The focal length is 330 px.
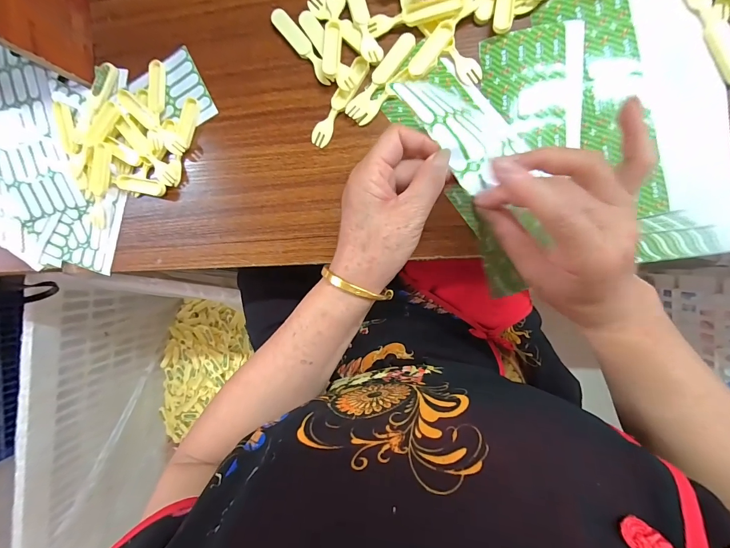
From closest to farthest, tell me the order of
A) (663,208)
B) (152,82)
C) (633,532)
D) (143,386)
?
(633,532) → (663,208) → (152,82) → (143,386)

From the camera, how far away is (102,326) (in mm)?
870

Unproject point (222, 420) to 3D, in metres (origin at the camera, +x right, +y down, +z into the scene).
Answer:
(-0.117, 0.119, 0.271)

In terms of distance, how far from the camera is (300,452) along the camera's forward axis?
19.6 centimetres

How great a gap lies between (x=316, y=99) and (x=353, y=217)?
0.217 meters

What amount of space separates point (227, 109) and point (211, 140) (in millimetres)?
42

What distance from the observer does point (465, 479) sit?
0.595 ft

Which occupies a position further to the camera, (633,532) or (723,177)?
(723,177)

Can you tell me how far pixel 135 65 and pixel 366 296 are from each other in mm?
437

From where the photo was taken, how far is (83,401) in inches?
33.01

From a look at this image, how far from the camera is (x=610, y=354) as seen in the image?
267 millimetres

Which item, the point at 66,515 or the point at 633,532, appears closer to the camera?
the point at 633,532

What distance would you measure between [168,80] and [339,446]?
1.497ft

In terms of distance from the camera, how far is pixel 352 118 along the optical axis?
373 millimetres

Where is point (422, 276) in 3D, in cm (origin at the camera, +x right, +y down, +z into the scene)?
(8.0, 0.3, 47.0)

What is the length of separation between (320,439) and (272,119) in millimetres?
351

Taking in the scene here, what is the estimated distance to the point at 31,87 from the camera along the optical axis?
41.8 centimetres

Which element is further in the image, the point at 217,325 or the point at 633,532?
the point at 217,325

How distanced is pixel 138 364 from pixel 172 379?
12.9 cm

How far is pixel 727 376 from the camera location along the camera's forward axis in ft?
2.315

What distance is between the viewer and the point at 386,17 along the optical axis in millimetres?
359

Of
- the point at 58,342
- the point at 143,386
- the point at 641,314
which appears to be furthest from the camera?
the point at 143,386

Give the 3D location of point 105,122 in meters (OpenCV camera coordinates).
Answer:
(-0.314, -0.184, 0.403)
